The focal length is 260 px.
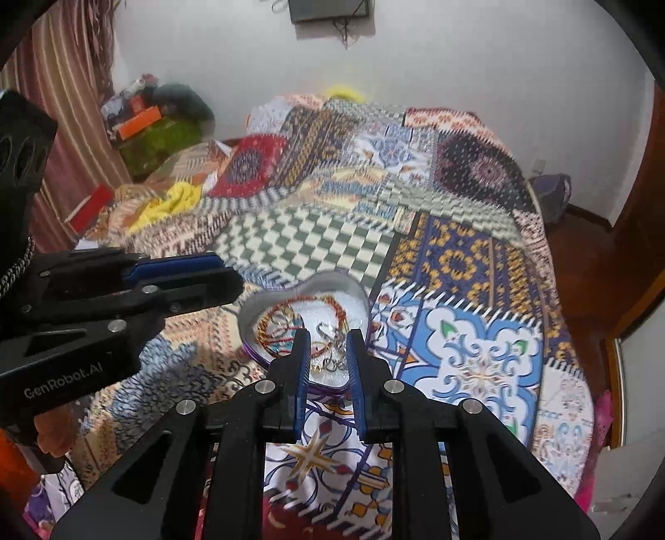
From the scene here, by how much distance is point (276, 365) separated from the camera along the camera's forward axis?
0.09 metres

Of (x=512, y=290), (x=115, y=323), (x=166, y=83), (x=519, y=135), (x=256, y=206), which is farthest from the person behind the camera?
(x=166, y=83)

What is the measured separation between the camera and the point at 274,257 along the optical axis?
26.6cm

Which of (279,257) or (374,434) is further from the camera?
(279,257)

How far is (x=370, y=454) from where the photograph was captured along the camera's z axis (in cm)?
13.4

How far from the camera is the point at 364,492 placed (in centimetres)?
11.1

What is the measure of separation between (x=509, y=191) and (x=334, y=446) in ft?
1.88

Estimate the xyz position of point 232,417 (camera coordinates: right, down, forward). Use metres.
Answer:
(-0.026, 0.041, 0.062)

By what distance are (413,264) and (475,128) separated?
1.865 feet

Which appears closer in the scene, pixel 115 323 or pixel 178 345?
pixel 115 323

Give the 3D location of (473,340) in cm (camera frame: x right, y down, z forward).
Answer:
(12.8, 5.7, 18.8)

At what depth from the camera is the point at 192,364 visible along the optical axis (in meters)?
0.19

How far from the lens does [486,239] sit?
0.27 meters

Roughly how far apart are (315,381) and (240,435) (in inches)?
3.89

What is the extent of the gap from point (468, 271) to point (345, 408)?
7.24 inches

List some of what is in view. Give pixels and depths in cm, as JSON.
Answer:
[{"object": "heart-shaped tin", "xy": [318, 313], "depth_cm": 19.5}, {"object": "patchwork bedspread", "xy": [478, 333], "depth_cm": 19.2}]

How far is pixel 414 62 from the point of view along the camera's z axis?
901 mm

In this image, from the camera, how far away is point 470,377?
16.6 cm
